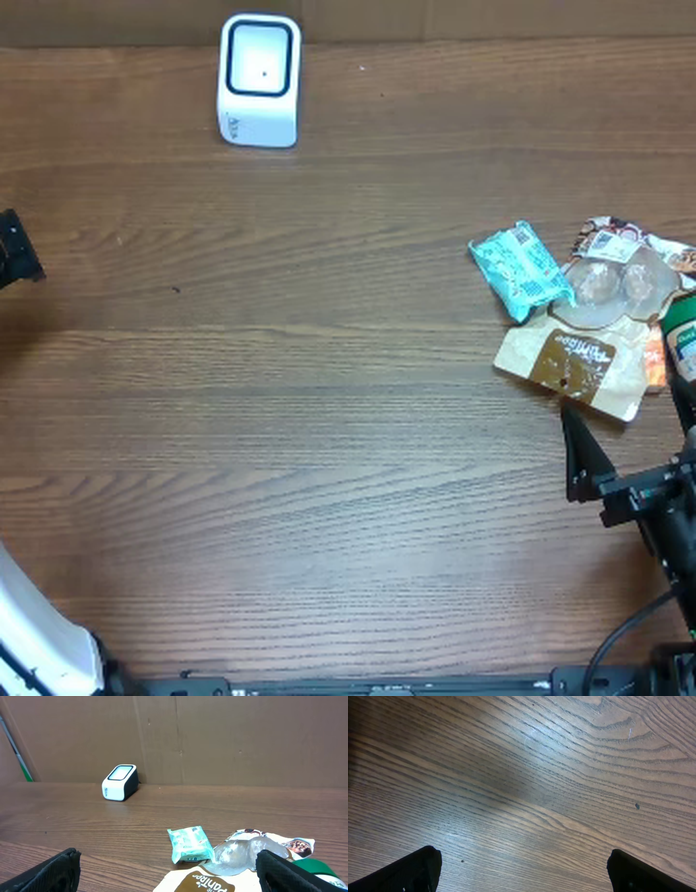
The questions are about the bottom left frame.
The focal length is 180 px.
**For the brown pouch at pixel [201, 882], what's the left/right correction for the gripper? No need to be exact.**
4 cm right

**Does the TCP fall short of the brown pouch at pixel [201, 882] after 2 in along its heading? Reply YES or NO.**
YES

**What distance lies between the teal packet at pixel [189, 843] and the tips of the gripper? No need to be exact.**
~24 cm

